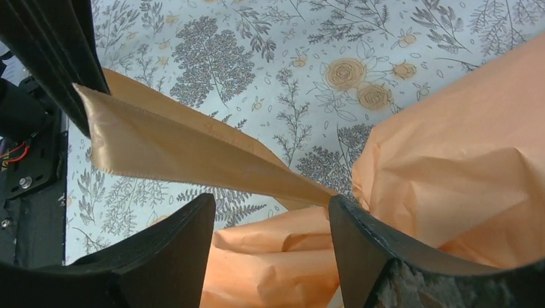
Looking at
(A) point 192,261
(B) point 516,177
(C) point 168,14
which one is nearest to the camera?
(A) point 192,261

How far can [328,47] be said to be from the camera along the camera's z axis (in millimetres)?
345

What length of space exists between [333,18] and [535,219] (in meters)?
0.284

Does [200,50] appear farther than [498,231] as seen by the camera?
Yes

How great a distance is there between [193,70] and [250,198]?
185mm

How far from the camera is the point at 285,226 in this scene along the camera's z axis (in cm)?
21.9

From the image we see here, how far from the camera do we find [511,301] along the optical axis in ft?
0.130

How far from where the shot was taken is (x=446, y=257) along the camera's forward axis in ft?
0.250

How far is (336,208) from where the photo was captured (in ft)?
0.429

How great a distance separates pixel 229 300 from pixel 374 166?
13.1 centimetres

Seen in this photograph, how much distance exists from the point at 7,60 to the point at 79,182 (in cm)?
31.6

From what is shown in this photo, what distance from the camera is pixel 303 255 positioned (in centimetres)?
20.8

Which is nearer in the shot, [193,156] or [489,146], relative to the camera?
[193,156]

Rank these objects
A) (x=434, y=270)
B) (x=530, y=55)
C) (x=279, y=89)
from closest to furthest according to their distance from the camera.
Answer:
(x=434, y=270), (x=530, y=55), (x=279, y=89)

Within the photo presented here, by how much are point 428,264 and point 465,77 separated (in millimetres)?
180

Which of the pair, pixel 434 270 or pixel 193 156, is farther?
pixel 193 156

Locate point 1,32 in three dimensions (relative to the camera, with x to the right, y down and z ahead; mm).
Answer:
(-65, -29, 77)

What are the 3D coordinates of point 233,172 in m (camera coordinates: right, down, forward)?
(-0.015, 0.007, 0.126)

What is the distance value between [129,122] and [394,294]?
87mm

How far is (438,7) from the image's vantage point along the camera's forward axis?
326mm

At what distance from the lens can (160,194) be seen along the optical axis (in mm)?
327

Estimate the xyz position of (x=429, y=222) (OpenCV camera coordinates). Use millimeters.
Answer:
(91, 40, 187)

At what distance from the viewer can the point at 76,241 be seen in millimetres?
333
